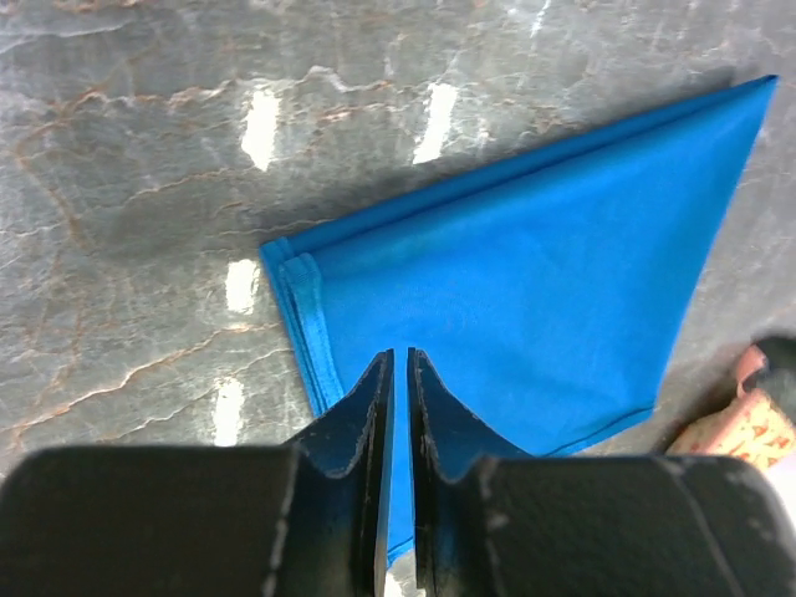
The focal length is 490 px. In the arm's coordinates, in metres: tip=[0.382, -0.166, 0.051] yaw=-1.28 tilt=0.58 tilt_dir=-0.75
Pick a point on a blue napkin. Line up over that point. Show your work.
Blue napkin: pixel (540, 270)
Where the gripper would land: (352, 305)
Error right in the image ≈ 0.092 m
Error up in the image ≈ -0.014 m (measured in the arm's xy plane; from this camera angle, the point appears above the landing spot)
Image right, in the arm's axes = (cos(yaw), sin(yaw)) = (cos(-1.28), sin(-1.28)) = (0.287, -0.958)
Image up, in the arm's axes = (-sin(yaw), cos(yaw)) = (0.958, 0.287)
Move = error right × image right + error up × image up = 0.092 × (0.287, -0.958) + (-0.014) × (0.958, 0.287) = (0.013, -0.092) m
Target = tip + move = (0.382, -0.166) + (0.013, -0.092) = (0.395, -0.258) m
Distance to move = √(0.013² + (-0.092)²) = 0.093 m
Lined up before the move (within 0.02 m)? 0.093 ≥ 0.02, so no
